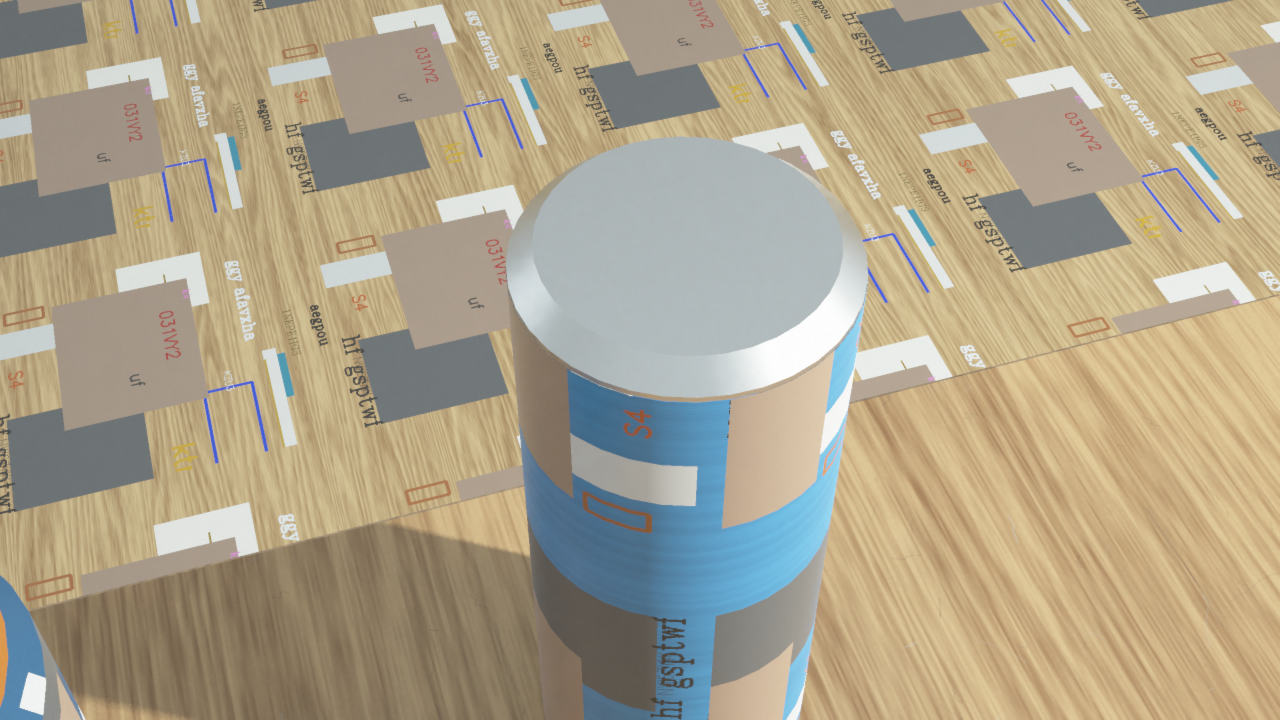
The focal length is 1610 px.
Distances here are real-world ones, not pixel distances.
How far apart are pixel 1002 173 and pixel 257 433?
699mm

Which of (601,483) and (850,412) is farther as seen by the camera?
(850,412)

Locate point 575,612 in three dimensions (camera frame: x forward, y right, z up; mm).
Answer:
(271, -11, -43)

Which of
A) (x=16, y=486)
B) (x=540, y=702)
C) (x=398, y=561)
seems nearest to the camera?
(x=540, y=702)

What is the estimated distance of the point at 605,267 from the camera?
0.752ft

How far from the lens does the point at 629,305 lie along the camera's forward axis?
22.4 centimetres

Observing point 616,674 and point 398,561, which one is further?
point 398,561

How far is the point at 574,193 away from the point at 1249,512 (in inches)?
8.02

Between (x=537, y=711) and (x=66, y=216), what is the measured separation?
1.211 m

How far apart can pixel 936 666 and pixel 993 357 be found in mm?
1006

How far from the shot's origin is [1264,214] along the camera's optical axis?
56.26 inches

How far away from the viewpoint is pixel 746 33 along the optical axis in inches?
62.90

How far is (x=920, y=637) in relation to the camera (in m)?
0.344

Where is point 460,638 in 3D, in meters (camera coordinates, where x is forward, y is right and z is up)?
(0.344, -0.038, -0.059)

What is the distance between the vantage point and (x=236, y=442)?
1257 millimetres

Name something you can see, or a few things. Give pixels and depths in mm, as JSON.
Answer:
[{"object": "can", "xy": [681, 424], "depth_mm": 223}]

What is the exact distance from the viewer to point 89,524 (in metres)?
1.206

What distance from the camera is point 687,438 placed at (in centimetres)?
22.5
